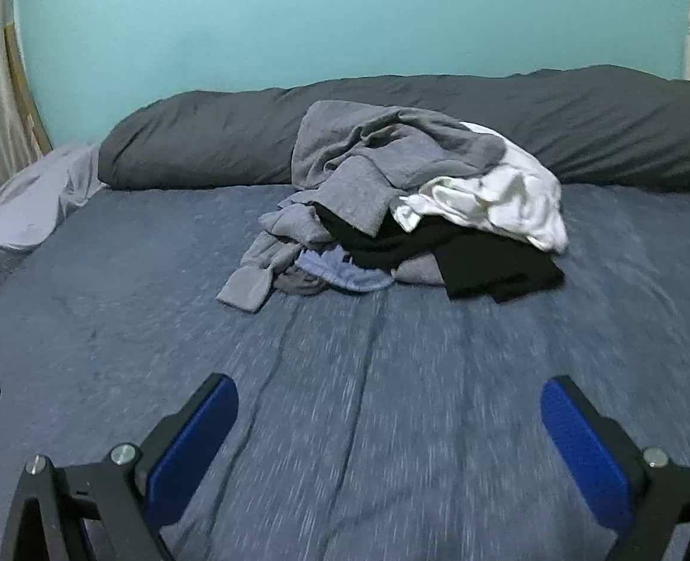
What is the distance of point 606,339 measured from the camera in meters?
0.35

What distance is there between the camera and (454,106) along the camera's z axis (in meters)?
0.70

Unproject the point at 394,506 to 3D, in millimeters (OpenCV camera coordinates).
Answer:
(37, 197, 271)

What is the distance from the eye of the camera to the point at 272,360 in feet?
1.41

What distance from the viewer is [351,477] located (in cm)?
30.0

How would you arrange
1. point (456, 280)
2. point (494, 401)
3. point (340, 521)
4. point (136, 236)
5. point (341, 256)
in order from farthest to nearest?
point (136, 236) > point (341, 256) > point (456, 280) > point (494, 401) > point (340, 521)

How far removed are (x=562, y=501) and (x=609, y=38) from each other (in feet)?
3.66

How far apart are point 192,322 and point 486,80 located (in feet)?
2.67

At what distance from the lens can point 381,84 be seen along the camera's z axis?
796 mm

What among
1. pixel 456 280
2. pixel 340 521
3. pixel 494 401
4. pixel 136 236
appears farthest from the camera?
pixel 136 236

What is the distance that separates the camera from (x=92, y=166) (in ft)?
3.60

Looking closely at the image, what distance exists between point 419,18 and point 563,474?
1057 mm

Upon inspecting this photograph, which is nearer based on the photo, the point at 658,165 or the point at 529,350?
the point at 529,350

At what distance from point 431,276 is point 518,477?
28.5 cm

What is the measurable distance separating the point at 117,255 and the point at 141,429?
498 mm

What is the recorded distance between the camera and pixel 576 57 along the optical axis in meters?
0.73

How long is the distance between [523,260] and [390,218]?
0.19 meters

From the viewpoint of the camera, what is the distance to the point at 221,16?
91.0cm

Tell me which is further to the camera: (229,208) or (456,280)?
(229,208)

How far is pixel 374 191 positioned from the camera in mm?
506

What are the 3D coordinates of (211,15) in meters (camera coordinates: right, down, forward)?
(-0.474, -0.860, 0.912)

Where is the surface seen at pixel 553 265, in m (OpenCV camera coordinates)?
(0.289, -0.020, 0.447)
